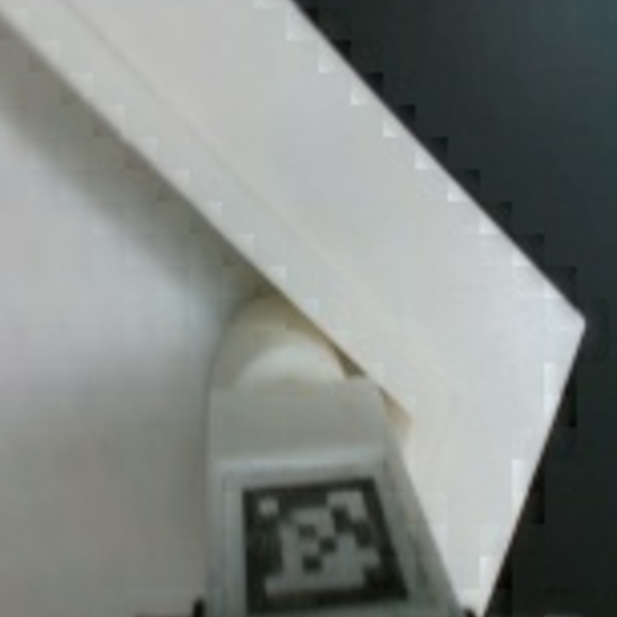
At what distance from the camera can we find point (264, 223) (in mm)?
118

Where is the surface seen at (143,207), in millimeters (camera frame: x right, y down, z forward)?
(-36, -12, 140)

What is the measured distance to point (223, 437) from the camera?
0.313ft

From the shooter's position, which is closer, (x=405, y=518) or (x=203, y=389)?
(x=405, y=518)

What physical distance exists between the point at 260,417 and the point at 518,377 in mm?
59

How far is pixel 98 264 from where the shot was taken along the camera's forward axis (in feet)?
0.459

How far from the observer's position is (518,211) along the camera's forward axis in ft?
0.510

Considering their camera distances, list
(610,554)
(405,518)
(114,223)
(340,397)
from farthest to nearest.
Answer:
(610,554)
(114,223)
(340,397)
(405,518)

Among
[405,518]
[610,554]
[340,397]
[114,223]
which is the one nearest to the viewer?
[405,518]

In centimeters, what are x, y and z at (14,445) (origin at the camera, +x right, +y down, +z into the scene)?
(-6.7, 1.7, 14.3)

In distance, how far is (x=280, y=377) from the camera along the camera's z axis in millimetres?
123

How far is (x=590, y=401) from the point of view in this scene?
0.541 feet

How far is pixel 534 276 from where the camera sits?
128 mm

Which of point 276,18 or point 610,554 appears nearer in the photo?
point 276,18

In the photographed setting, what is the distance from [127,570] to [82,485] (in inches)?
0.62

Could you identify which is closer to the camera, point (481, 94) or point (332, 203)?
point (332, 203)

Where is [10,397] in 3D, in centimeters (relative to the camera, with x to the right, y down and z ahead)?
(-6.7, 1.1, 14.1)

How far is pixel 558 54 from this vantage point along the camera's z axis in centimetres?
15.2

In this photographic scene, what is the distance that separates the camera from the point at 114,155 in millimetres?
137

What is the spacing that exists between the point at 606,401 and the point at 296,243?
3.67 inches

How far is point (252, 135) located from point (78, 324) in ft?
0.171

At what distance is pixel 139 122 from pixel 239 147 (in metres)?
0.018

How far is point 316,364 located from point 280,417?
27 millimetres
